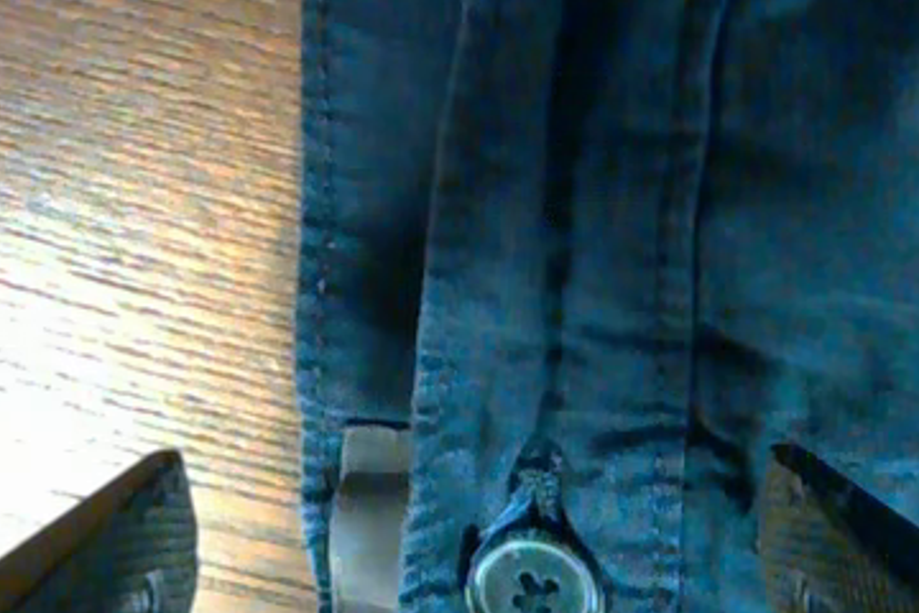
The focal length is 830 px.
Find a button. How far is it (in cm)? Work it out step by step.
Location: (534, 593)
Opposite edges: (465, 592), (601, 592)
Apparent span = 601 - 465 = 136 px
Actual span ≈ 1.8 cm
Depth = focal length · actual span / apparent span = 830 · 1.8 / 136 = 11.0 cm
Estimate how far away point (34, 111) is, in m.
0.11
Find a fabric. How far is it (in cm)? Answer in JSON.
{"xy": [800, 16], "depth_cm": 9.6}
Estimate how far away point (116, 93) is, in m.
0.11
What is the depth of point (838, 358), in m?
0.11
